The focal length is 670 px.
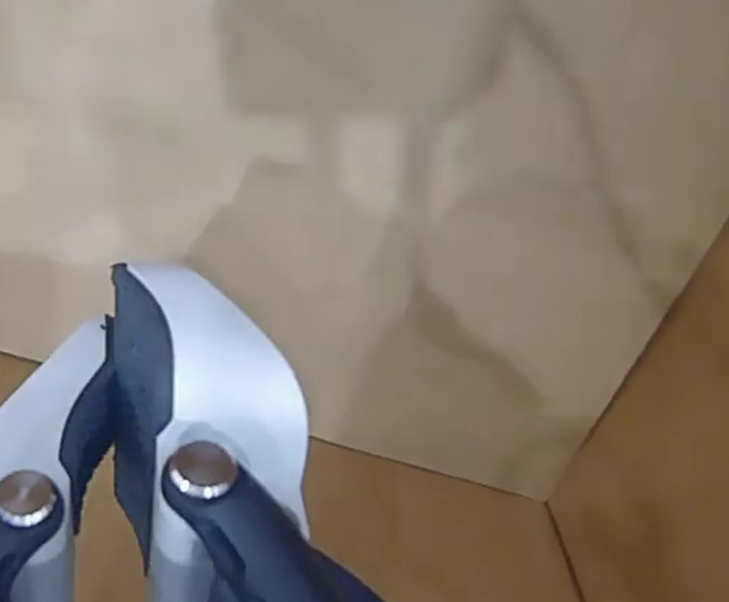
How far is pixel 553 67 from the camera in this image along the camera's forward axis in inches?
7.79

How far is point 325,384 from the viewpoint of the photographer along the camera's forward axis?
236 mm

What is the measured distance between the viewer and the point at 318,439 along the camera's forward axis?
24.4 cm

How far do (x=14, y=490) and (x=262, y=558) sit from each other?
33 mm

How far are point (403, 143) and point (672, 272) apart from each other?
0.086m

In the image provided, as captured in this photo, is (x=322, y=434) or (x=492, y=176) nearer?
(x=492, y=176)

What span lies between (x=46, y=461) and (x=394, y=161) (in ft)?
0.476

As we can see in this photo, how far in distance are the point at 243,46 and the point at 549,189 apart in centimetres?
9.5

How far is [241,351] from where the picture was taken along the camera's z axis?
0.341 feet

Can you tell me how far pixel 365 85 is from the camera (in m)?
0.196

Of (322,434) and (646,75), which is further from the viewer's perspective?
(322,434)

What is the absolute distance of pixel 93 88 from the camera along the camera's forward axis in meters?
0.191

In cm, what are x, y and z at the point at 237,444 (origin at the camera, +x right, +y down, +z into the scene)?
(-1.8, 2.1, 9.4)

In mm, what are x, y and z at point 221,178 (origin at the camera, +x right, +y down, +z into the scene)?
(-44, -37, 205)

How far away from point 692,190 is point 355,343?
0.102 metres

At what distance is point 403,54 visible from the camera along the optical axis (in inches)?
7.62

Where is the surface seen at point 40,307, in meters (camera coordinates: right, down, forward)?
(-0.116, 0.003, 0.221)

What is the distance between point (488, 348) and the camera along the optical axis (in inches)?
9.14

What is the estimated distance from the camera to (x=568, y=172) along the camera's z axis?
0.210m

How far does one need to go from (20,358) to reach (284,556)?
19.5cm
